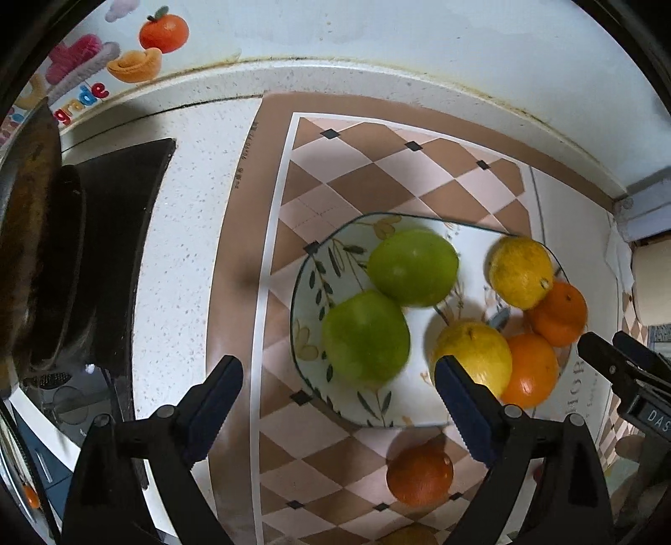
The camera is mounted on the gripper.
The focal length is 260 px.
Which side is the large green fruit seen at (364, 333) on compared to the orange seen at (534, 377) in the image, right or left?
Left
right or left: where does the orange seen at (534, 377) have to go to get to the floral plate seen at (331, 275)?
Left
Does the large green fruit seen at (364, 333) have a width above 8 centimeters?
No
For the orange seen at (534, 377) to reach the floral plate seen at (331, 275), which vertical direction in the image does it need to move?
Up
